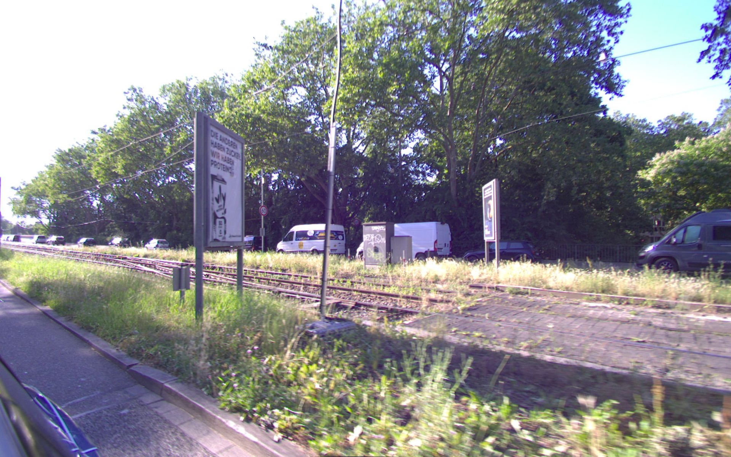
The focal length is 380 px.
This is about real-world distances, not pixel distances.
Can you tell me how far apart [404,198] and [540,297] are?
19.8 meters

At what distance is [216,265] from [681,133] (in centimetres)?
7120

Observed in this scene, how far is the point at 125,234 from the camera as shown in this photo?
6258cm

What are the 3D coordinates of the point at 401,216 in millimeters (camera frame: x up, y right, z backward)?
(858, 3369, -30722)

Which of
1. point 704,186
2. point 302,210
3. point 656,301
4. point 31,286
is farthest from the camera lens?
point 704,186

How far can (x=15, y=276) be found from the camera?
1263 centimetres

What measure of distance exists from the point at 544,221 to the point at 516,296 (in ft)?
52.9

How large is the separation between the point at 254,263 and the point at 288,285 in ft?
21.8

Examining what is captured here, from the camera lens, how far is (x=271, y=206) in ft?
141

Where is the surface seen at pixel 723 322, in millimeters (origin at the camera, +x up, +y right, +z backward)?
(-1677, 6592, -6883)

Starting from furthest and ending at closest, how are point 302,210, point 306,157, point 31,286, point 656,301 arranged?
1. point 302,210
2. point 306,157
3. point 31,286
4. point 656,301

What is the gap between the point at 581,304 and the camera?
9112 mm

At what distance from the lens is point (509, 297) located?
968 centimetres

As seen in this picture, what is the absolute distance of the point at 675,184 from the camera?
4082cm

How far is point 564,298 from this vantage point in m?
9.50

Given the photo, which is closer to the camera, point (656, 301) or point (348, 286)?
point (656, 301)

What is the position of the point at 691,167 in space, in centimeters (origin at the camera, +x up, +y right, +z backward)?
(597, 3441, -3936)

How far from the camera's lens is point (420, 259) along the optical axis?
589 inches

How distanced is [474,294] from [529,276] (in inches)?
75.7

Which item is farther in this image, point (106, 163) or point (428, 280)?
point (106, 163)

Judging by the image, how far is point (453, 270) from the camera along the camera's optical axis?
40.8 ft

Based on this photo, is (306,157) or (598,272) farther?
(306,157)

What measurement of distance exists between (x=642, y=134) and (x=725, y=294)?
66.2 m
